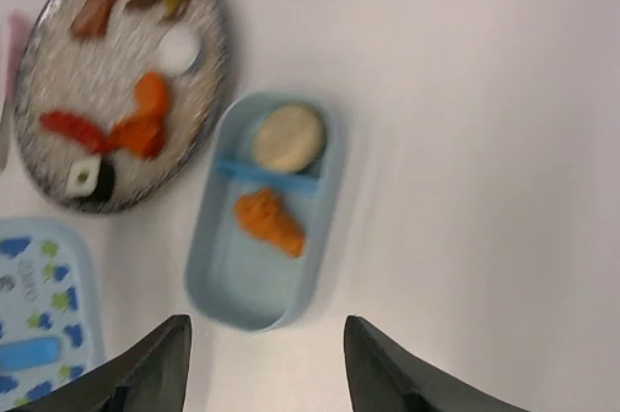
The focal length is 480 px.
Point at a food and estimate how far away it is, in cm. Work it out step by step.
Position in the image: (262, 216)
Endpoints: (247, 194), (292, 258)
Apparent size = √((292 - 247)² + (258 - 194)²) = 78 px
Real size ≈ 6.3 cm
Distance = focal length · real size / apparent size = 480 · 6.3 / 78 = 38.8 cm
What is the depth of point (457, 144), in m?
0.355
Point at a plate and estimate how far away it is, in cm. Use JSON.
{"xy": [65, 74], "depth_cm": 51.7}
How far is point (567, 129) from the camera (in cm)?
32.6
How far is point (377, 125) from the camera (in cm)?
38.0
